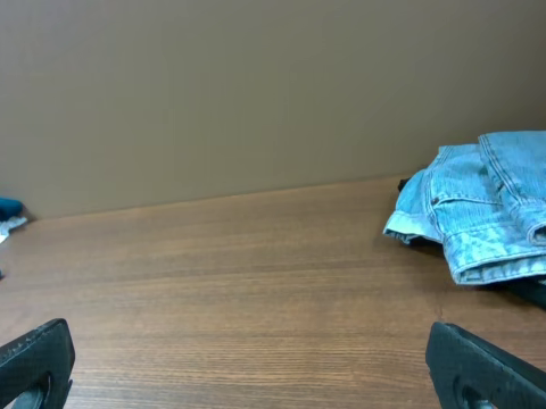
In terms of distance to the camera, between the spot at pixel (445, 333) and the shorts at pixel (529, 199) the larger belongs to the shorts at pixel (529, 199).
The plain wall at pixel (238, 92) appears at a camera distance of 559 mm.
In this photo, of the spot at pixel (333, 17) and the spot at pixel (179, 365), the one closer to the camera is the spot at pixel (179, 365).
